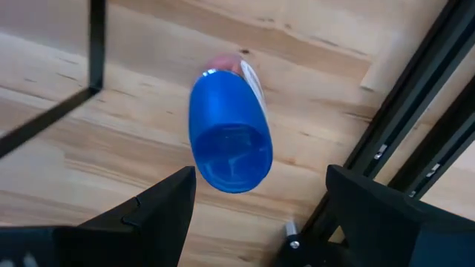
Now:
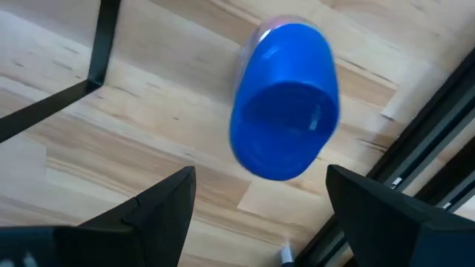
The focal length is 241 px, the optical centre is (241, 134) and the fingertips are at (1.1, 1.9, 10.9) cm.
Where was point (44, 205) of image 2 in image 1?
[68, 202]
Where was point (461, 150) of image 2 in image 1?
[446, 112]
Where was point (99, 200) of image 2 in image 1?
[115, 193]
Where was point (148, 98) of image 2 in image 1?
[144, 97]
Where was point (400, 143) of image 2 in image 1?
[382, 112]
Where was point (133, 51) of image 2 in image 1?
[124, 56]
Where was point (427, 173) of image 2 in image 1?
[415, 137]
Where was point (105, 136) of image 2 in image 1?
[111, 135]
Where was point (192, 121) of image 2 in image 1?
[184, 113]
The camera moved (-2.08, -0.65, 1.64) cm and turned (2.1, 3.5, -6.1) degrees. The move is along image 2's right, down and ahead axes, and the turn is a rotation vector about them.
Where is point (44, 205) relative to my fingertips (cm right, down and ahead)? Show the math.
Same point in image 1: (68, 202)
Lens distortion: small, but the point shifts too little to triangulate reliably
Depth by eye ≈ 23.1 cm
Right of the camera ≈ -19.3 cm
Down from the camera ≈ 7.0 cm
Offset = (right, down, depth) - fingertips = (-19.3, 7.0, 23.1) - (1.1, 1.9, 10.9) = (-20.4, 5.1, 12.2) cm
Between the fingers? no
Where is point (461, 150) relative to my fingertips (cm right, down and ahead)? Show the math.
Same point in image 1: (446, 112)
Lens distortion: small
With the camera's turn undone = (446, 112) rotated by (-2.1, -3.5, 6.1) degrees = (422, 142)
Shift in x = 422 - 461 = -39 px
Pixels from centre = 422 - 241 = 181 px
Depth = (focal length × move right - pixels from centre × move ahead) / shift = (241 × (-2.08) - 181 × 1.64) / (-39) = (-501.28 - 296.84) / (-39) = -798.12 / (-39) = 20.5 cm
Right of the camera ≈ 19.0 cm
Down from the camera ≈ 1.4 cm
Offset = (right, down, depth) - fingertips = (19.0, 1.4, 20.5) - (1.1, 1.9, 10.9) = (17.9, -0.5, 9.6) cm
Between the fingers? no
